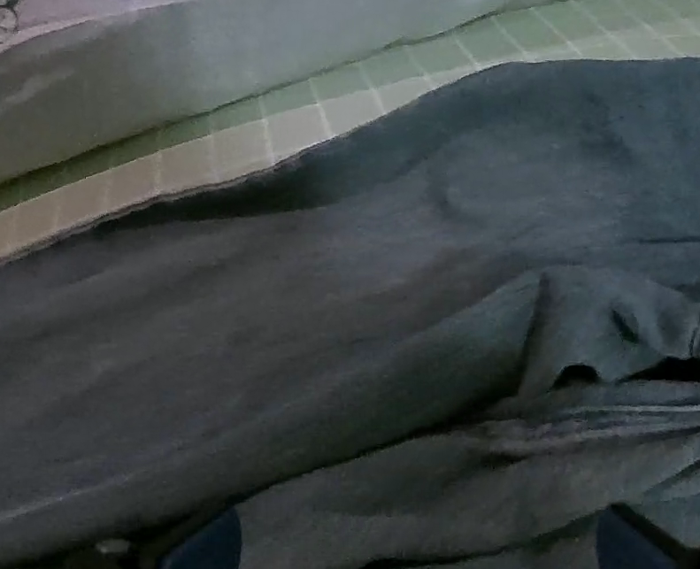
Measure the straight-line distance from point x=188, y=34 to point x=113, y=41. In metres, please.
About 0.048 metres.
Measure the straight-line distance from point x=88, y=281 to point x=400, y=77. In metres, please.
About 0.241 metres.
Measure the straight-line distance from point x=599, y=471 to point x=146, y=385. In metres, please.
About 0.204 metres.
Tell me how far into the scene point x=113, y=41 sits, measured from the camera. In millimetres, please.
The depth is 373 millimetres.
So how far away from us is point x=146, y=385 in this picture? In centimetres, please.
29.8 centimetres from the camera.
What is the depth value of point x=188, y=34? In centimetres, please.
38.7 centimetres, roughly.
